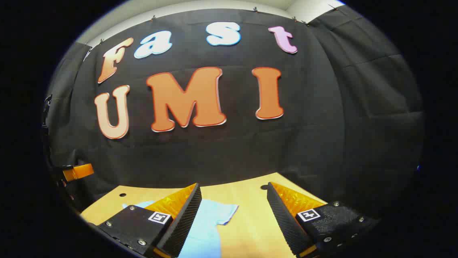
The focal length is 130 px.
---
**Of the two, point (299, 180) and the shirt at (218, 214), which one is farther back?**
point (299, 180)

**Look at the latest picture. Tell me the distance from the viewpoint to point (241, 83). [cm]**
57.9

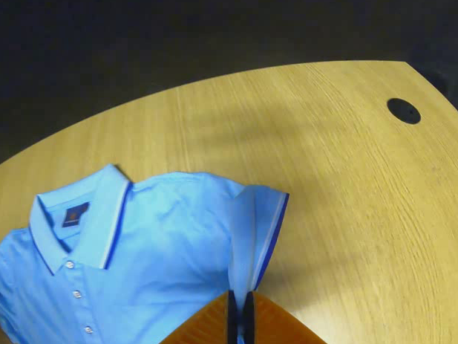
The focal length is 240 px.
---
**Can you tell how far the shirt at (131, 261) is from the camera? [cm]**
19.3

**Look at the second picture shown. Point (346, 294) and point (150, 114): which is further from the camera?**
point (150, 114)

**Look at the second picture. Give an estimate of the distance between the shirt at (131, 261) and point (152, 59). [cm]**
27.7

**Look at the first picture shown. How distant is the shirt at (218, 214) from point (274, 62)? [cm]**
85.7

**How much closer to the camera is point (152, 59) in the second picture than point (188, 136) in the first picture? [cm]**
31.2

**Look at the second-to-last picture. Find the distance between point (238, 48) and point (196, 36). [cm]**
23.0

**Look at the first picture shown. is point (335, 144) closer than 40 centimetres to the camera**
no

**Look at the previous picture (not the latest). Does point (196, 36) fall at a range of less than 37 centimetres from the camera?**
no

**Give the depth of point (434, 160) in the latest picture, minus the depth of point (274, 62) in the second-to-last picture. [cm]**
-38.6

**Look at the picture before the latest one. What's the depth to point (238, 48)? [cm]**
53.5

